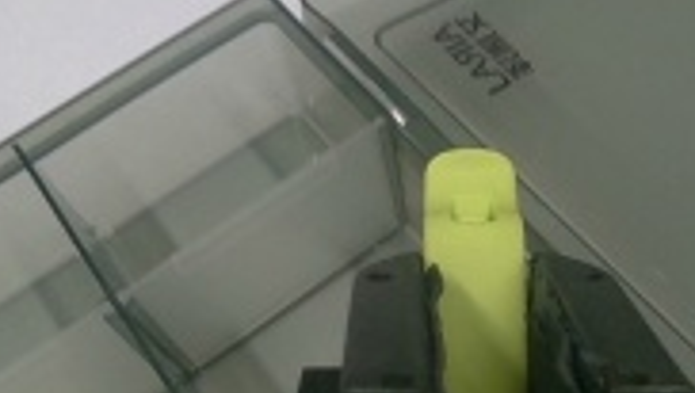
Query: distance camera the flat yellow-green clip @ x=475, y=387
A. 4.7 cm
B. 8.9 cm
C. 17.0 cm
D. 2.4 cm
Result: B.
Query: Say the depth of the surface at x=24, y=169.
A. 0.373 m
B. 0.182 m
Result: B.
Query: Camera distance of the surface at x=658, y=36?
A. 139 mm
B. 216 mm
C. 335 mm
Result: B.
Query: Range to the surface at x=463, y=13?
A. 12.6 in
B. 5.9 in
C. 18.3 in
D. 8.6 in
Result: D.
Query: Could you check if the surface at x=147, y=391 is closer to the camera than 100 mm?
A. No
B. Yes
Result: A.
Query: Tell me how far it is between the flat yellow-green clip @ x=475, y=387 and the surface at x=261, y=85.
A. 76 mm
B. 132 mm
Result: B.
